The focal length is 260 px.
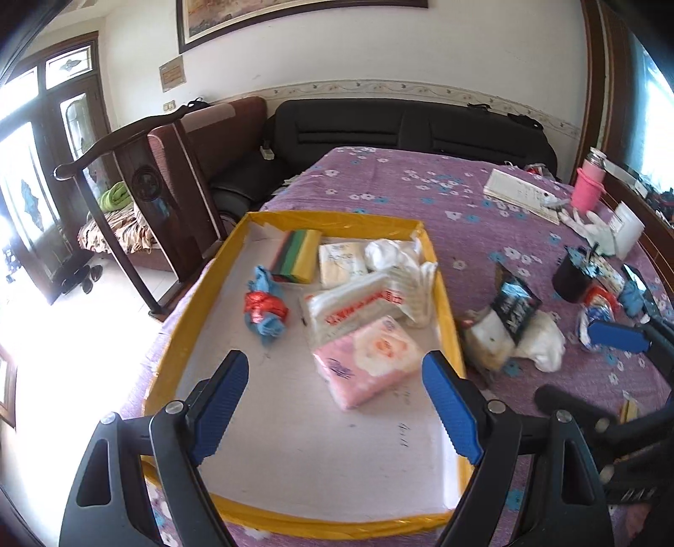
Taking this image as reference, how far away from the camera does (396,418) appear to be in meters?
0.178

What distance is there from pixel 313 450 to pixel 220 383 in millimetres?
119

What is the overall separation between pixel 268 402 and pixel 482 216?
1.406 feet

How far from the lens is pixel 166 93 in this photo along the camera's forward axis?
1.476 metres

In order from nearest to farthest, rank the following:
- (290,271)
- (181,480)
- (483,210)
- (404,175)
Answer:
(181,480) < (290,271) < (483,210) < (404,175)

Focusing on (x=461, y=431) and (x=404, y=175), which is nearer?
(x=461, y=431)

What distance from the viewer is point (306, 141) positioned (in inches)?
55.75

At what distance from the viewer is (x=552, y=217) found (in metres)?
0.395

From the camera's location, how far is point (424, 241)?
0.287 m

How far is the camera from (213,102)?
1539mm

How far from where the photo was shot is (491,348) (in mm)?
187

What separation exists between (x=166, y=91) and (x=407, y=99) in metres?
2.078

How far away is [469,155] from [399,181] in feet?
3.614

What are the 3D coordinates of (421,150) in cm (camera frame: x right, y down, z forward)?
(48.3, -74.8, 127.2)

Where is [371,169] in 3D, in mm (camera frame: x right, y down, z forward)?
(81, -261, 554)

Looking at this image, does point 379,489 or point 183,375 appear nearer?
point 379,489

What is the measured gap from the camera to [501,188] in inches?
18.87

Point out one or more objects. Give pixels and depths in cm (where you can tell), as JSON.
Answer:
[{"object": "yellow-rimmed tray", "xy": [442, 290], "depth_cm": 22.1}, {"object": "red band", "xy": [265, 306]}, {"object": "pink tissue pack", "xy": [371, 362], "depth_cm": 18.8}]
